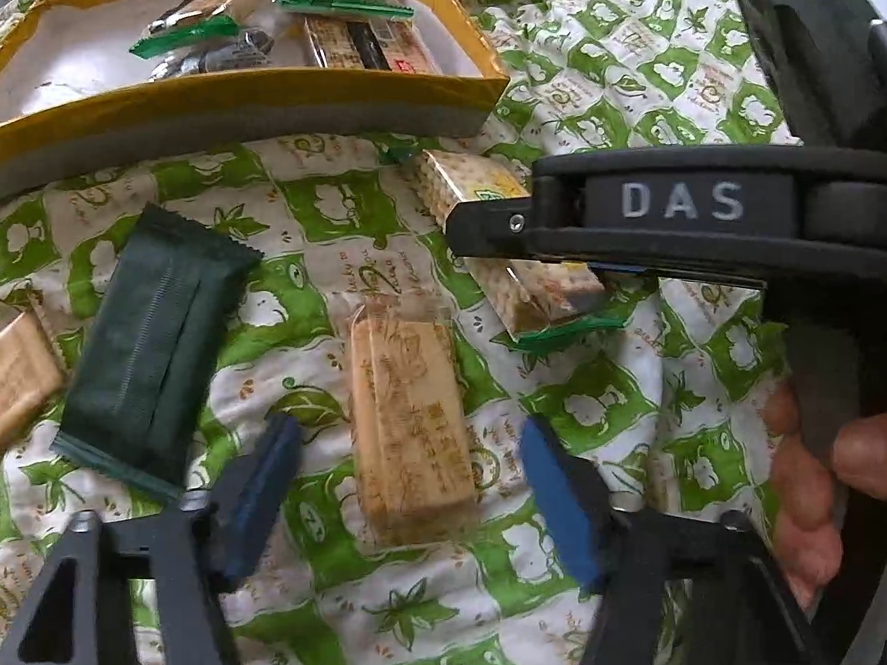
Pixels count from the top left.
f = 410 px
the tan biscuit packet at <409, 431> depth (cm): 12.3
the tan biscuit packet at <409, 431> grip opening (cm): 3.7
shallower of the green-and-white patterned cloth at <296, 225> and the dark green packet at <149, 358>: dark green packet
